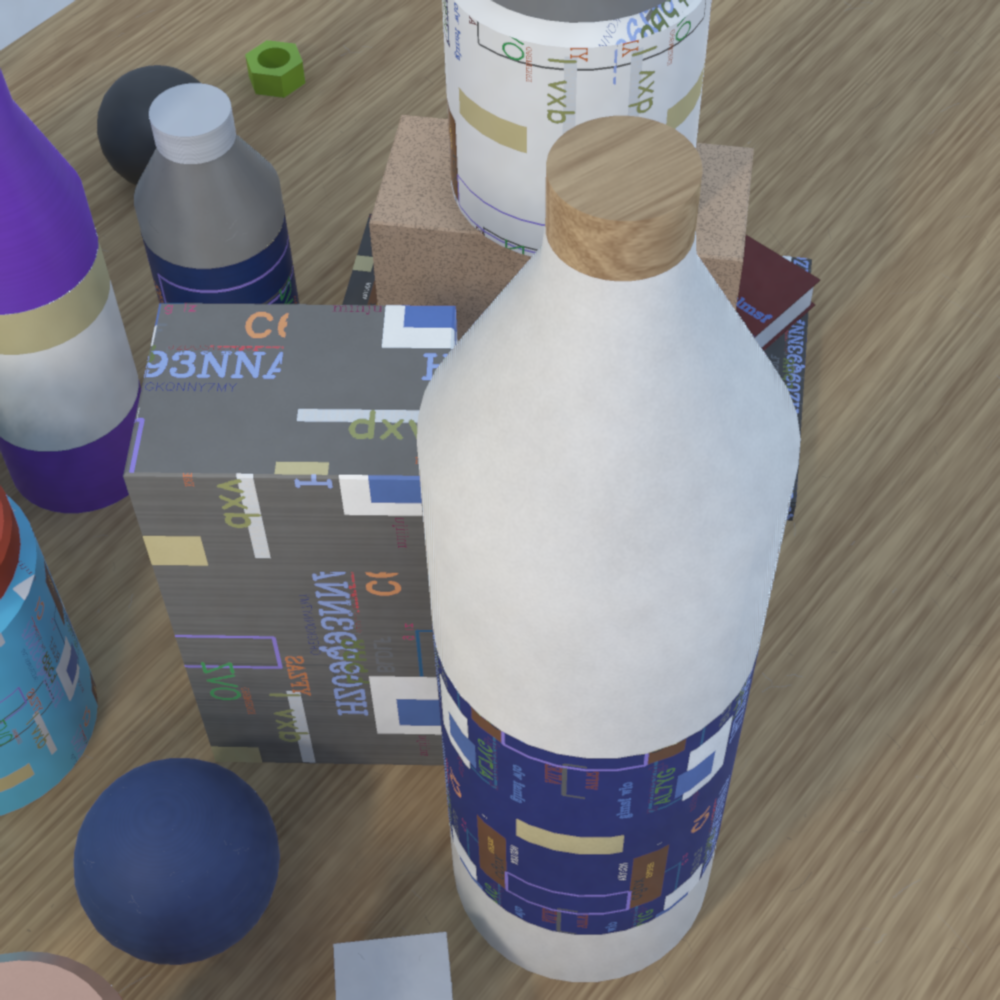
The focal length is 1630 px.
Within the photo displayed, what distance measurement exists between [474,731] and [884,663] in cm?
23.2

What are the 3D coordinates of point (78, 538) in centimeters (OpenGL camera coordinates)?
(-16.7, -1.5, -64.4)

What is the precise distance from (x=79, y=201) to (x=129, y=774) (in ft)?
0.64

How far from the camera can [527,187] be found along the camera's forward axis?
0.56 meters

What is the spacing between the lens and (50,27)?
2.759 feet

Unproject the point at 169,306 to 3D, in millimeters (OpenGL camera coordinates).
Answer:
(-99, 58, -487)

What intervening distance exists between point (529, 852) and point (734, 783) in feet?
0.45

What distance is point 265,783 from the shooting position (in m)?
0.58

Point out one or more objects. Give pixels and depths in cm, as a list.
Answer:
- box (294, 524): 46.6 cm
- bottle (211, 207): 60.8 cm

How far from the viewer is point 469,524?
0.35 metres

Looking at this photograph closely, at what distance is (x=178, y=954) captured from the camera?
1.659ft

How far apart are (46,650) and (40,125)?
14.13 inches

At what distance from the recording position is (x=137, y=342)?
70.7cm

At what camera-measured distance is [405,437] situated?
17.94 inches

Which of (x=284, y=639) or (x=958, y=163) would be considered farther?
(x=958, y=163)

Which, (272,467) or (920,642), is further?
(920,642)

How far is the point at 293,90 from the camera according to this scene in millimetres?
807
